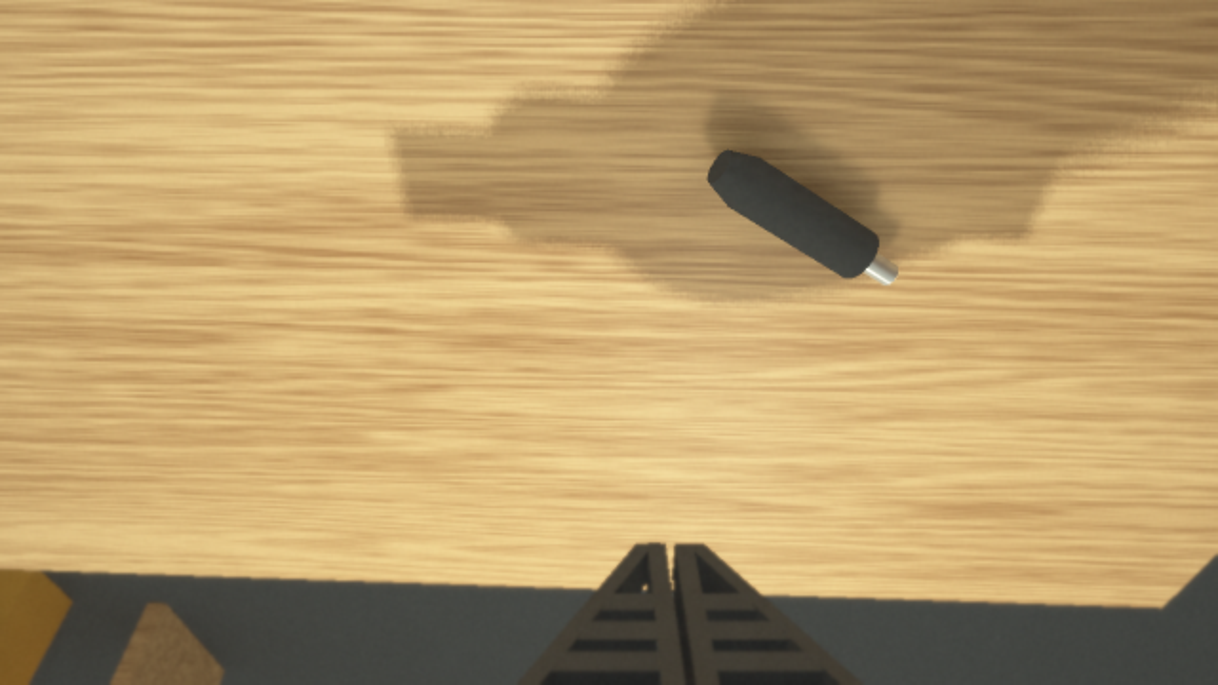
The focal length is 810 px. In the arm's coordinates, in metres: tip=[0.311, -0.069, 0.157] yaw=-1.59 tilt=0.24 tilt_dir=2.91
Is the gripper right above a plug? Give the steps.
Plug: at (798, 217)
Spot straight below the gripper: (665, 126)
Offset right in the image ≈ 0.029 m
Offset up in the image ≈ -0.013 m
Image right, in the arm's axes = (cos(yaw), sin(yaw)) = (cos(-1.59), sin(-1.59)) = (-0.019, -1.000)
Image up, in the arm's axes = (-sin(yaw), cos(yaw)) = (1.000, -0.019)
Move = offset right × image right + offset up × image up = 0.029 × (-0.019, -1.000) + (-0.013) × (1.000, -0.019) = (-0.014, -0.029) m
New position = tip + move = (0.311, -0.069) + (-0.014, -0.029) = (0.297, -0.098) m
Distance to move = √((-0.014)² + (-0.029)²) = 0.032 m
Lined up (within 0.02 m)? 0.032 ≥ 0.02, so no
